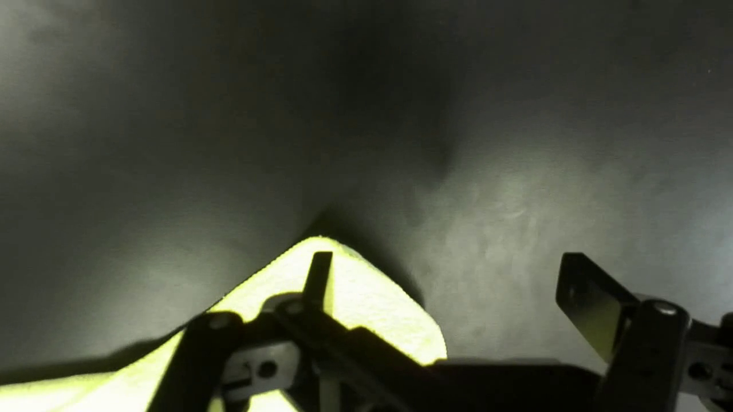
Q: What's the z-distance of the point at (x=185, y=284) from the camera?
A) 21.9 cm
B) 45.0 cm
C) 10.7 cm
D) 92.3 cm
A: A)
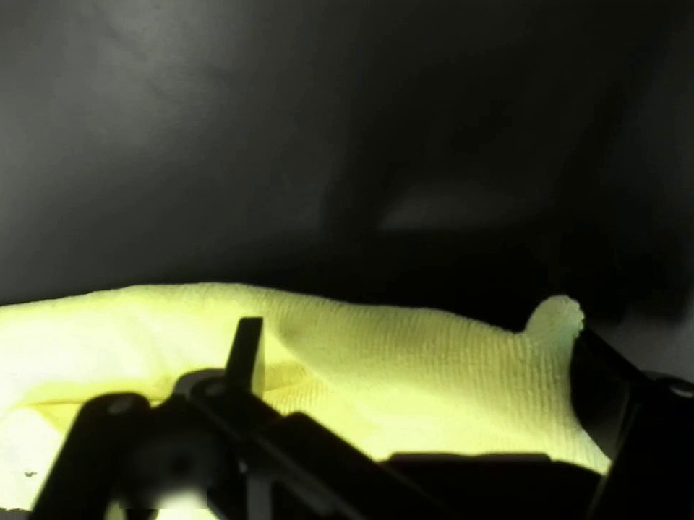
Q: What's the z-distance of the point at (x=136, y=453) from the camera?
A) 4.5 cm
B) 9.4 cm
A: B)
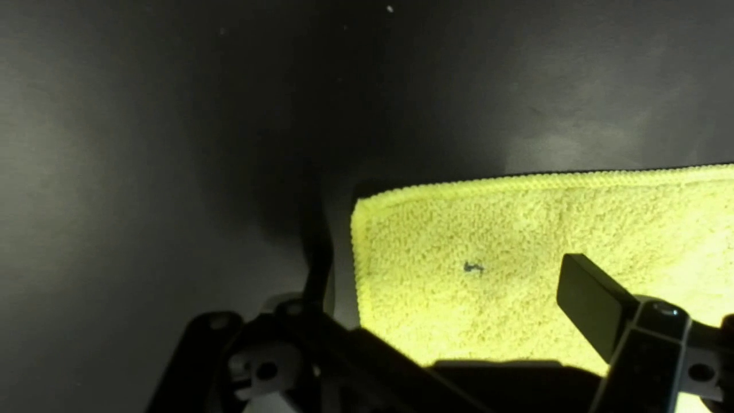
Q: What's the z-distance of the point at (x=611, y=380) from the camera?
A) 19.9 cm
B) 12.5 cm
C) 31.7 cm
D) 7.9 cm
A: D)
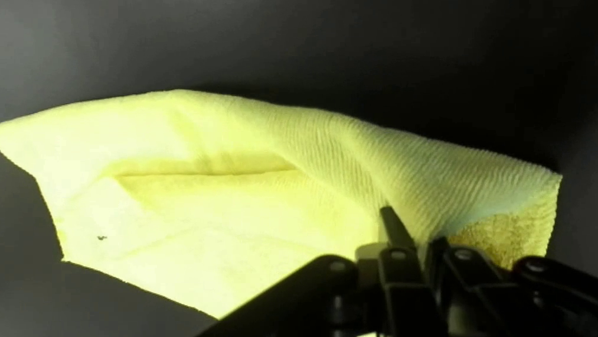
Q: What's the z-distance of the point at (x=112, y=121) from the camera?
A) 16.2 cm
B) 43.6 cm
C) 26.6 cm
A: C)
